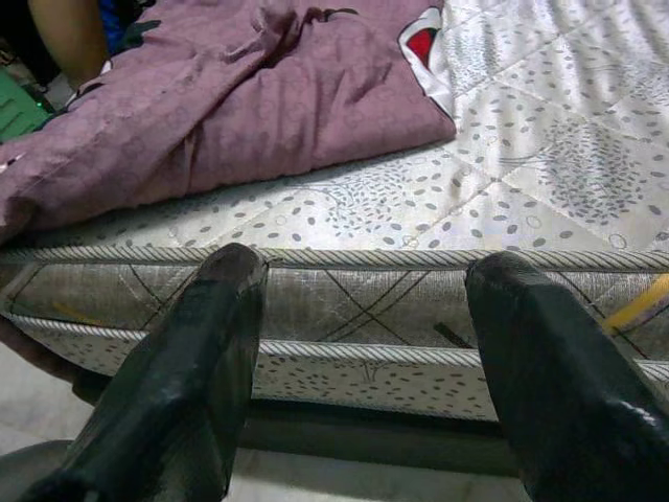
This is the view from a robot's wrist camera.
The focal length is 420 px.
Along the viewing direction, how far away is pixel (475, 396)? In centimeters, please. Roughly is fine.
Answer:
The camera sees pixel (475, 396) at a depth of 34cm.
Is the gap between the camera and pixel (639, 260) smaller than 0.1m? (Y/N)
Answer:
N.
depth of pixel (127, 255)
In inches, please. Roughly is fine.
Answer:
Pixel (127, 255) lies at roughly 12in from the camera.
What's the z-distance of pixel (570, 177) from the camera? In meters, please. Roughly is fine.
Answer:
Relative to the camera, pixel (570, 177) sits at a depth of 0.29m.
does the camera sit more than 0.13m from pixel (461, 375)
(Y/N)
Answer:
Y.
